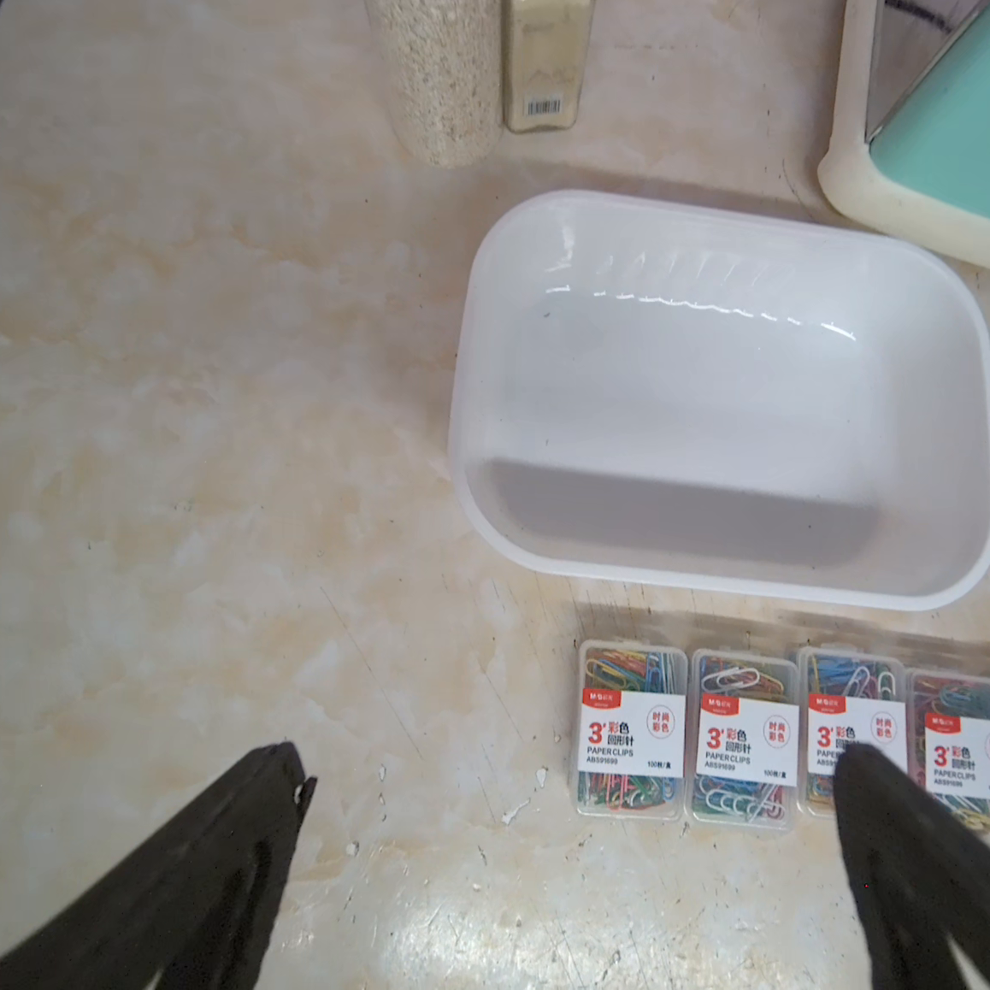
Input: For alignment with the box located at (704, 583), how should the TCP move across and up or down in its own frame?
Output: 2.7 in to the right and 3.1 in down
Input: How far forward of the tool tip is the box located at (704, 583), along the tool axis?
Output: 5.8 in
